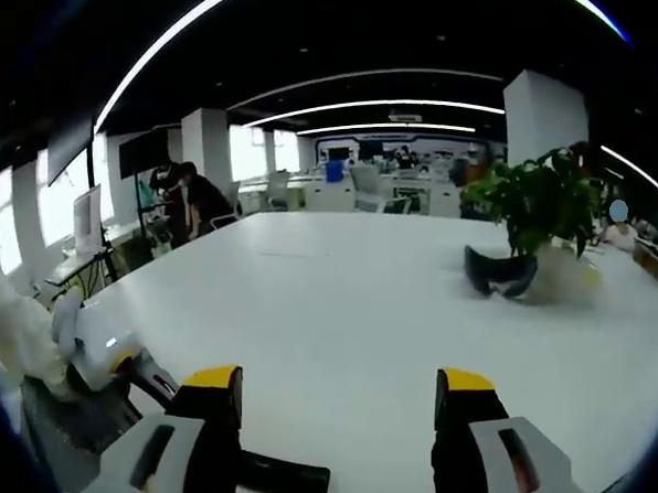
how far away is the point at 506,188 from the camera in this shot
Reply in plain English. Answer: Seen from the camera, the point at 506,188 lies at a depth of 0.404 m.
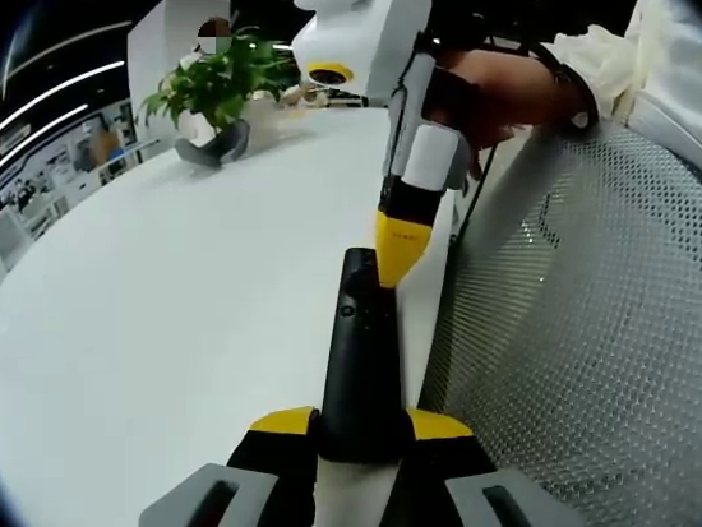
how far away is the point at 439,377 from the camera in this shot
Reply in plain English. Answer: Seen from the camera, the point at 439,377 lies at a depth of 0.147 m.
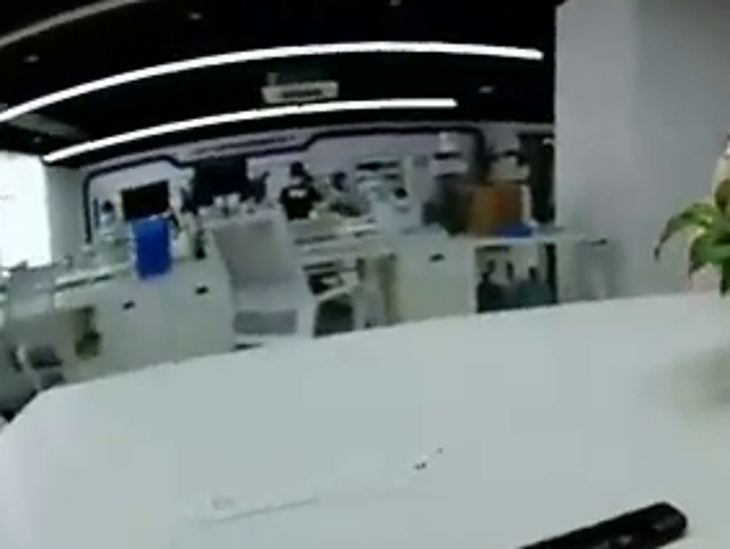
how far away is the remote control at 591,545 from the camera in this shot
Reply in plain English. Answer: Seen from the camera, the remote control at 591,545 lies at a depth of 0.326 m.
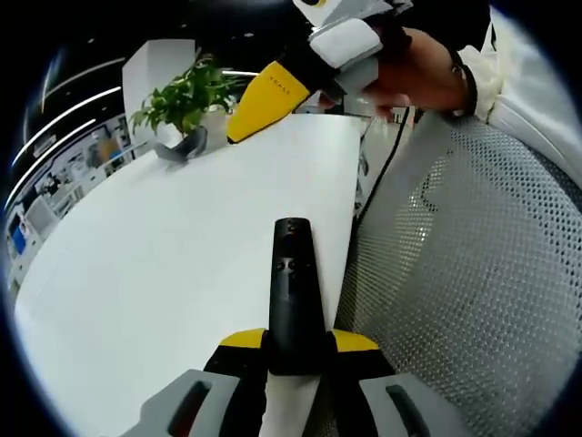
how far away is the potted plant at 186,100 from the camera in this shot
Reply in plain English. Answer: Seen from the camera, the potted plant at 186,100 lies at a depth of 0.389 m.
